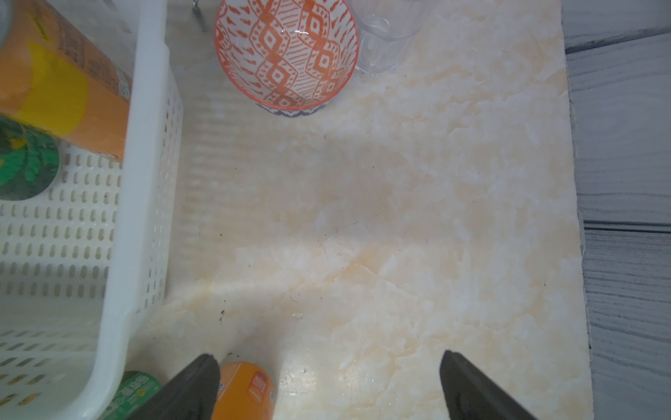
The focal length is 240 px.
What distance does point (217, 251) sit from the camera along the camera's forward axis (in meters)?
0.224

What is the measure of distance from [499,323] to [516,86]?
0.248 meters

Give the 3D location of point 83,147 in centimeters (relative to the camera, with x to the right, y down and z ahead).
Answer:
(-18.4, -5.1, 17.4)

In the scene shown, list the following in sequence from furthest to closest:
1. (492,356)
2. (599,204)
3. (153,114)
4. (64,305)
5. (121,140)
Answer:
(599,204) > (492,356) > (64,305) > (121,140) > (153,114)

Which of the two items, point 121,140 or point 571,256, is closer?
point 121,140

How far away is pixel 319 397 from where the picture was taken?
0.223m

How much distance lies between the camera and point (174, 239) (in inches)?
8.71

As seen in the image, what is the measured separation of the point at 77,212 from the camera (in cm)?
21.2

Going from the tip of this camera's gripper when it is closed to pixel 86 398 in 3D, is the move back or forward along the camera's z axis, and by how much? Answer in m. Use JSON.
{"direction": "forward", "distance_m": 0.019}

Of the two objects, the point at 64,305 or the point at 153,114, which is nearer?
the point at 153,114

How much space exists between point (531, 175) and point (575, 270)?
0.353 feet

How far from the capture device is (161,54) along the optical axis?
0.424ft

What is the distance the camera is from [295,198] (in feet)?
0.772

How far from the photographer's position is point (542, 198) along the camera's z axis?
26.1 cm

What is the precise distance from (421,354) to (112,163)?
0.343 metres

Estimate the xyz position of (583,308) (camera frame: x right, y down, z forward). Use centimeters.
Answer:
(27.6, 8.9, 25.6)

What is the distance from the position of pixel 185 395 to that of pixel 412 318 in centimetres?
21.2

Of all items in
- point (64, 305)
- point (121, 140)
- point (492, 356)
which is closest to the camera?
point (121, 140)

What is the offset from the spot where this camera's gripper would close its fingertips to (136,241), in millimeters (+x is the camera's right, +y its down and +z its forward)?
(-102, -41, 27)

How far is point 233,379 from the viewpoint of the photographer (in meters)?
0.188

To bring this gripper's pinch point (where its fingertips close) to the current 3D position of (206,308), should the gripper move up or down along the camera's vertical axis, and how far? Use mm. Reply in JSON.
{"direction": "down", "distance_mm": 26}

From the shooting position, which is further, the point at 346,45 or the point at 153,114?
the point at 346,45

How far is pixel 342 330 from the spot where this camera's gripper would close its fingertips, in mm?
144

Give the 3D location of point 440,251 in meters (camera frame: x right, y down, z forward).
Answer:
(0.114, 0.030, 0.245)

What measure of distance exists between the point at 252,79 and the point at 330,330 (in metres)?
0.237

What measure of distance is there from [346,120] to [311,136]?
4.1 centimetres

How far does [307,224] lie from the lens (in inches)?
9.23
